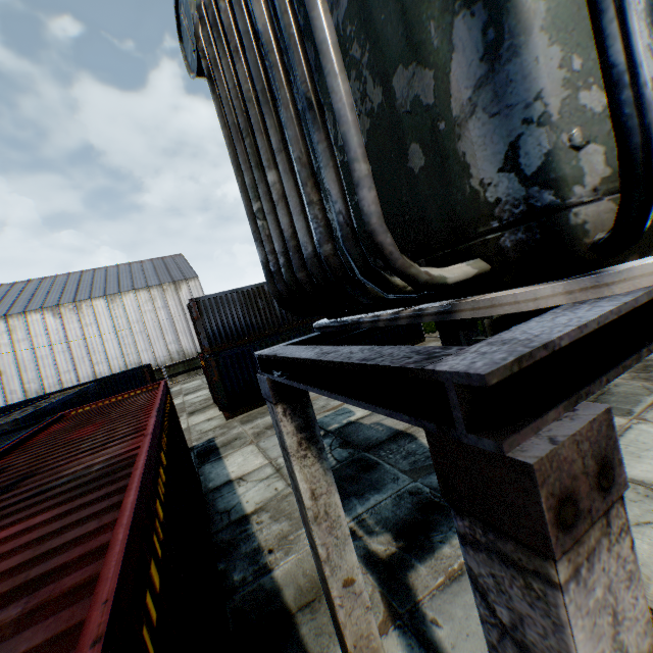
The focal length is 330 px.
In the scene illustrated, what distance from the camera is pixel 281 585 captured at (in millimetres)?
4938

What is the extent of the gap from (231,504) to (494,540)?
810 cm

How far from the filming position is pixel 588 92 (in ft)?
3.97

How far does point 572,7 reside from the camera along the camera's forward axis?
3.90ft

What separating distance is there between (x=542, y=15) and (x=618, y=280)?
1010 mm

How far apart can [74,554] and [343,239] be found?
7.71 feet

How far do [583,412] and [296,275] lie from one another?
1694 mm

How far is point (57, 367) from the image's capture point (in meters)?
33.2

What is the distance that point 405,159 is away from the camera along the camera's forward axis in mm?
1726

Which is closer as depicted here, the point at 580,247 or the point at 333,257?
the point at 580,247

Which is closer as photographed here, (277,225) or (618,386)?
(277,225)

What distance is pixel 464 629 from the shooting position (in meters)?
3.64

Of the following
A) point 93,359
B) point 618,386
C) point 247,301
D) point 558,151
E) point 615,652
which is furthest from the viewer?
point 93,359

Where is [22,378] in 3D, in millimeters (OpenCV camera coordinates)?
(-29750, 5050, 32000)

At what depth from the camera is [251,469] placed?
9117mm

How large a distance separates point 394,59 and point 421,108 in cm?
31

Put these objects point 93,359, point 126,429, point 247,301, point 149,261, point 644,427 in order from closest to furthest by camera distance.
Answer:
point 126,429 → point 644,427 → point 247,301 → point 93,359 → point 149,261

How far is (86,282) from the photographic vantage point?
40781 mm

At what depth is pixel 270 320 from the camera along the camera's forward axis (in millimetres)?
18500

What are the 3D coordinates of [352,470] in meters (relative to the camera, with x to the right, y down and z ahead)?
(0.60, 3.35, 7.58)

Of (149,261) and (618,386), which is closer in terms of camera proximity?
(618,386)

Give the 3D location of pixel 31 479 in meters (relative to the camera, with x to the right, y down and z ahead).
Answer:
(-3.36, 1.73, 3.71)

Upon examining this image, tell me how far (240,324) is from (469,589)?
15.5m
